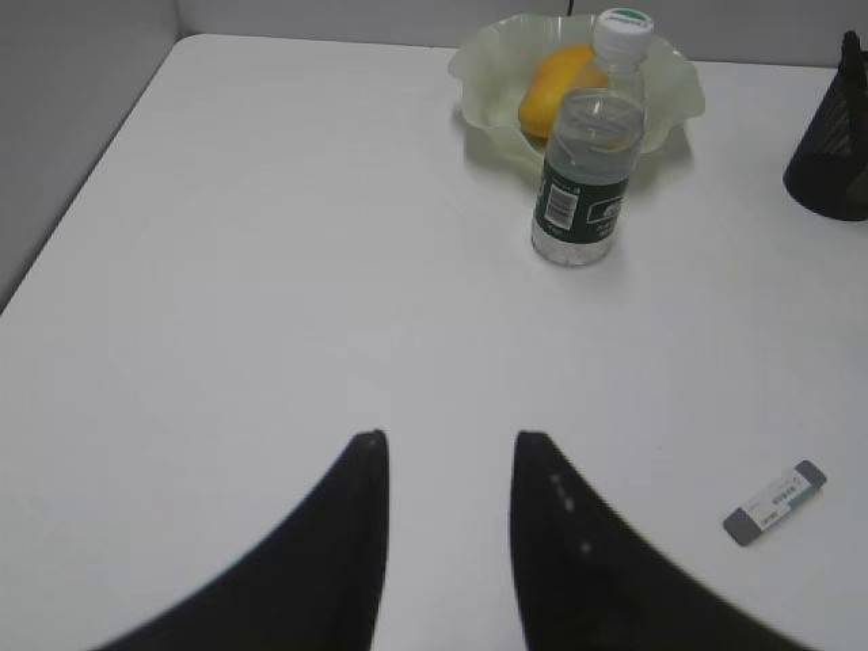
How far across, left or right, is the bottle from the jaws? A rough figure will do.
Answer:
Right by 0.09m
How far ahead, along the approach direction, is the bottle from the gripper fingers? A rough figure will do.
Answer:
0.32m
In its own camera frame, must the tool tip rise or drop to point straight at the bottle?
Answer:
Up
